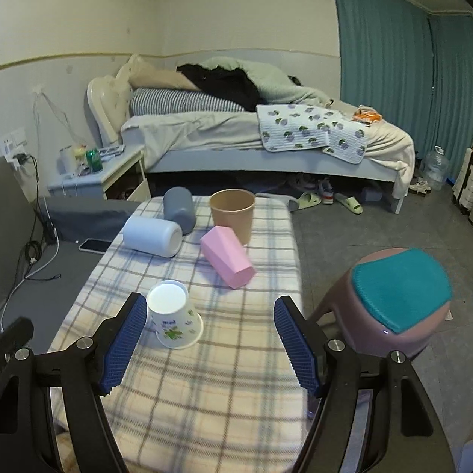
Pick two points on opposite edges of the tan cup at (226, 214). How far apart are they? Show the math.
Actual size: about 7.7 cm
Endpoints: (211, 213), (253, 218)
Size in the image = sqrt((253 - 211)^2 + (218 - 213)^2) = 42 px
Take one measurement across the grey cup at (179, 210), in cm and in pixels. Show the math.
Actual size: about 6.8 cm
Endpoints: (163, 212), (195, 210)
Size in the image = sqrt((195 - 163)^2 + (212 - 210)^2) = 32 px
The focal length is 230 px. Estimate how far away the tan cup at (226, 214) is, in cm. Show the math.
Distance = focal length * actual size / size in the image = 230 * 7.7 / 42 = 42.2 cm
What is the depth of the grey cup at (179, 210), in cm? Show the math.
Distance = focal length * actual size / size in the image = 230 * 6.8 / 32 = 48.9 cm
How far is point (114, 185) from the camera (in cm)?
114.8
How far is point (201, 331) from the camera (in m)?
0.315
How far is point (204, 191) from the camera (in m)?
1.608
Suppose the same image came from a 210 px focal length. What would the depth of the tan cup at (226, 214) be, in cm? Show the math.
Distance = focal length * actual size / size in the image = 210 * 7.7 / 42 = 38.5 cm
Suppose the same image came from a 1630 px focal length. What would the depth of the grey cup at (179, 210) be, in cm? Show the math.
Distance = focal length * actual size / size in the image = 1630 * 6.8 / 32 = 346.4 cm
